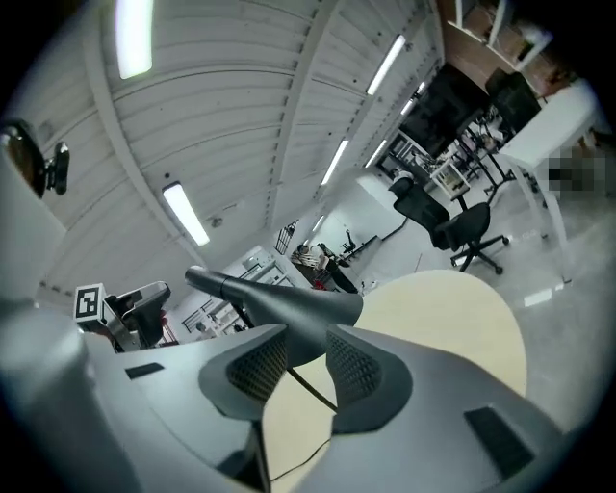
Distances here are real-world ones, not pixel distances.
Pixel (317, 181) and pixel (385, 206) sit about 8.0 feet from each other.
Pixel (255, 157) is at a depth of 6.6 feet.
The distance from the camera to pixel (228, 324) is 8.3 feet.
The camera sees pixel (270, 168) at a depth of 8.1 feet.
